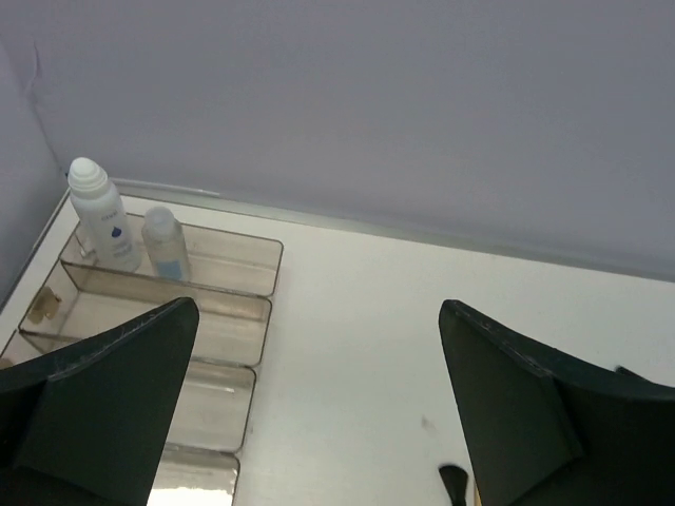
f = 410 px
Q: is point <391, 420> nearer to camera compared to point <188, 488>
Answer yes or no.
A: No.
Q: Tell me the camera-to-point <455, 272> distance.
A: ~589 millimetres.
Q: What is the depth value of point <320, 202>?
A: ~606 millimetres.
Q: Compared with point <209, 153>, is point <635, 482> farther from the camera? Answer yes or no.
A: No.
